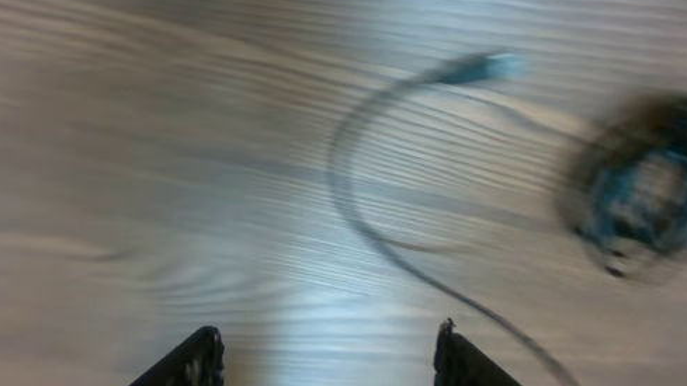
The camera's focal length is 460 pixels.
<question>Is the point at 524,211 less than 20 cm away from where the picture was taken?</question>
<answer>No.</answer>
<question>Using depth, how far is the point at 558,44 from the point at 301,299?</question>
<answer>23.9 cm.</answer>
<question>Quick one: the point at 641,243 nearer the lens than the point at 558,44?</question>
<answer>No.</answer>
<question>What's the range from the camera to the point at 301,299?</question>
<answer>33.9 cm.</answer>
<question>Q: distance between the point at 10,371 and the point at 90,239?</question>
<answer>15.9 cm.</answer>
<question>Roughly how far is the point at 524,211 from the point at 579,240 in the actual scene?</question>
<answer>4.7 cm.</answer>
